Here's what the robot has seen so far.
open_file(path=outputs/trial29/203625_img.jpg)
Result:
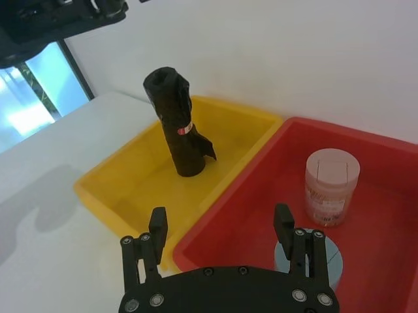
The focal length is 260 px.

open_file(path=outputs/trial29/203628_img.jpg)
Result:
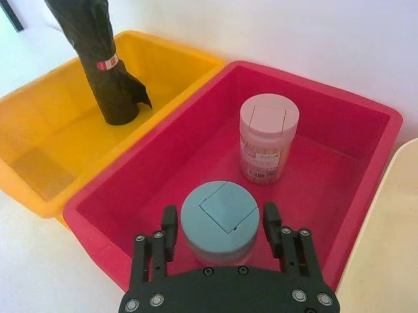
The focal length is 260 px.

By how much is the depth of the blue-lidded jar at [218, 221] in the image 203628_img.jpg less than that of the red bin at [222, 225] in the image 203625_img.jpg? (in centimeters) 11.9 centimetres
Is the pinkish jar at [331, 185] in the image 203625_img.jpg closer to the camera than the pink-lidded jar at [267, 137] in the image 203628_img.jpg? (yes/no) No
